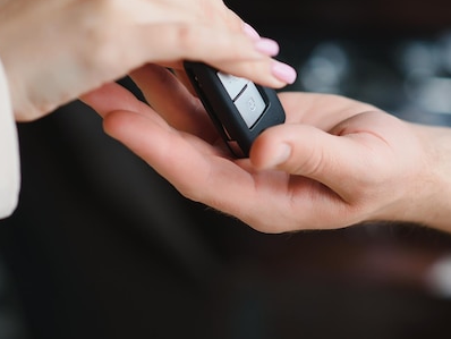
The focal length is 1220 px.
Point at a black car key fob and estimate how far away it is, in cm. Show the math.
Pixel: (235, 106)
Endpoints: (185, 61), (263, 129)
Apparent size = √((263 - 185)² + (129 - 61)²) = 103 px
Physical size ≈ 4.6 cm
Depth = focal length × physical size / apparent size = 1220 × 4.6 / 103 = 54.5 cm
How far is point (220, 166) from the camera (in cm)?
54.0
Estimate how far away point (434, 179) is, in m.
0.605
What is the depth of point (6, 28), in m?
0.490
